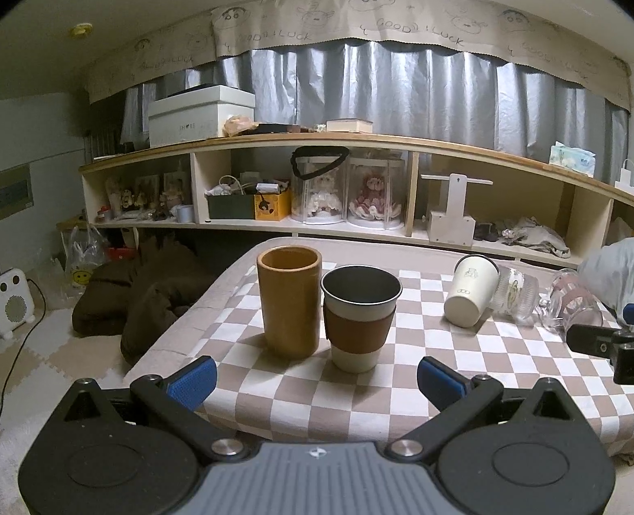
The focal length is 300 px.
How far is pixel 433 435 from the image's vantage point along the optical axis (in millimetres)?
61

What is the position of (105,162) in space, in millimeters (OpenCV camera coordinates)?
(-891, -429, 1020)

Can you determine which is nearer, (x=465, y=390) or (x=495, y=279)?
(x=465, y=390)

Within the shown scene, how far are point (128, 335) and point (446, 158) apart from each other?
3.719ft

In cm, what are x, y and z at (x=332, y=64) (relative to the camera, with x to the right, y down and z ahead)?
(6.2, -75.9, 101.8)

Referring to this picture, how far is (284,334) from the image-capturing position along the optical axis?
13.39 inches

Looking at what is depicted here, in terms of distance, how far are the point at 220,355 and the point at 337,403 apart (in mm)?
162

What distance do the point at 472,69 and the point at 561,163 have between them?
47.0 centimetres

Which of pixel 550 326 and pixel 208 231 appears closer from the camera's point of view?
pixel 550 326

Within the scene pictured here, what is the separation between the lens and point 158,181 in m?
1.266

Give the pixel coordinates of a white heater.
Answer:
(14, 302)

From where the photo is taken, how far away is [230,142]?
0.875m

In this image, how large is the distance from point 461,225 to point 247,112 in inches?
33.00

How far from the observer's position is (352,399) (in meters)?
0.294

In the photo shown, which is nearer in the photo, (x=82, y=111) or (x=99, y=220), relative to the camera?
(x=99, y=220)

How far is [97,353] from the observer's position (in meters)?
0.715

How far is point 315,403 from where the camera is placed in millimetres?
290

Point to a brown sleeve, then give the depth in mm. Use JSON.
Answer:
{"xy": [359, 334], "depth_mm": 298}

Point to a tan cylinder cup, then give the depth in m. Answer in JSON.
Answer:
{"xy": [289, 299], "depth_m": 0.319}

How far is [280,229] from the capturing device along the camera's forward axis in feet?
3.143
